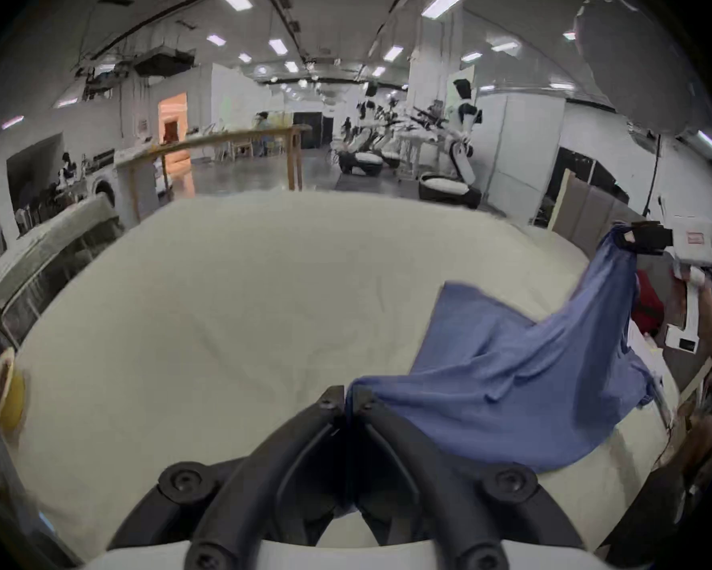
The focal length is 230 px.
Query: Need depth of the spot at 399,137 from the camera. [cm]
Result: ~385.9 cm.
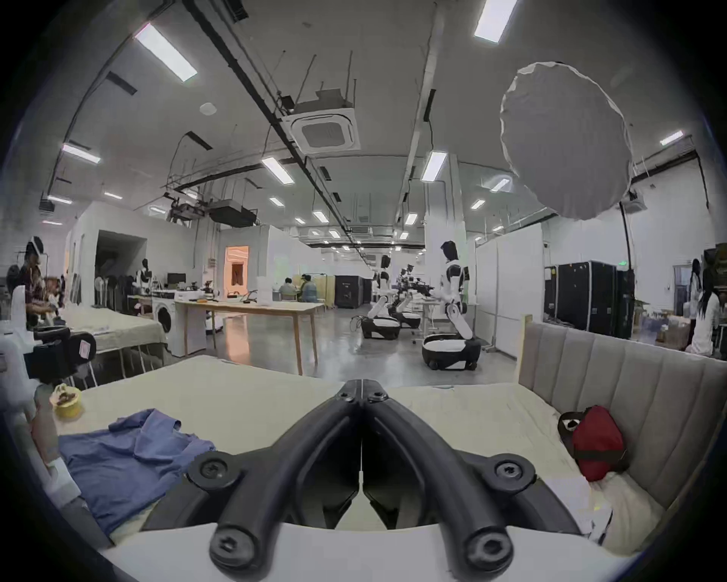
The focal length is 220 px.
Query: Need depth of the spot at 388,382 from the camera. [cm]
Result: ~208.8 cm.
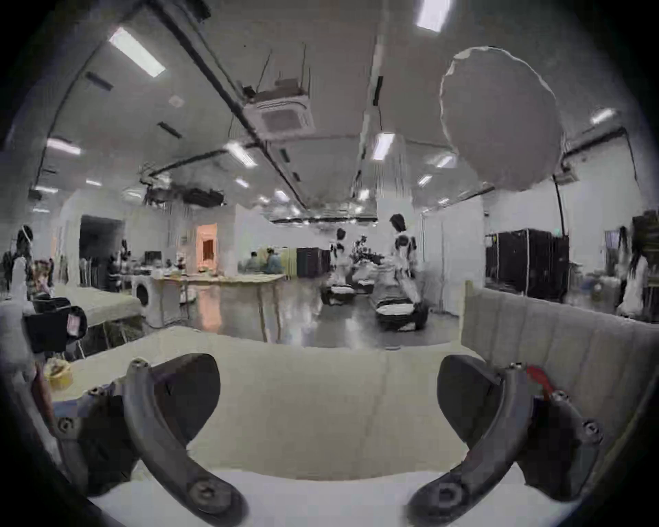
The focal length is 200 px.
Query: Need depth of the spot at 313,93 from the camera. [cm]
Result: ~364.3 cm.
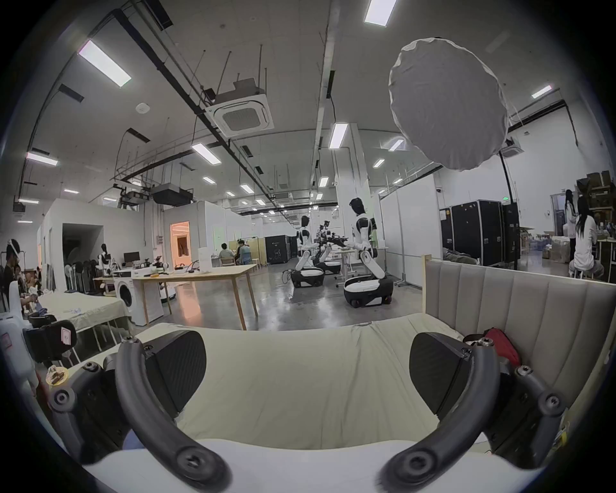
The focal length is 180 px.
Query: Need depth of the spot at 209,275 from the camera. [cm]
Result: ~180.4 cm.
